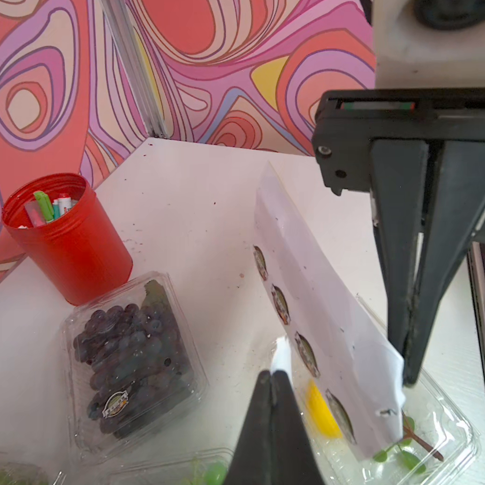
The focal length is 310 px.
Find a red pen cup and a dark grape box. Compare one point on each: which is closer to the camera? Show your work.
Red pen cup: pixel (77, 249), depth: about 41.4 cm
Dark grape box: pixel (136, 378), depth: about 32.3 cm
Comparison: 32.3 < 41.4
Closer to the camera: dark grape box
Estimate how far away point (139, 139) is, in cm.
81.7
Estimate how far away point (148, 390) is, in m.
0.32
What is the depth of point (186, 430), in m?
0.35
